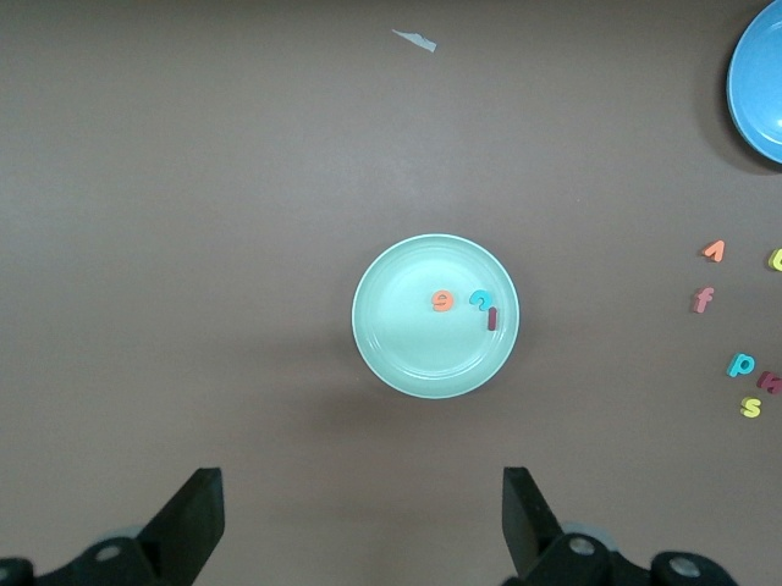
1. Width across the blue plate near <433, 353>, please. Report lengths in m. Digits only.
0.196
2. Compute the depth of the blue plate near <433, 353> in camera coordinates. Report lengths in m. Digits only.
0.583
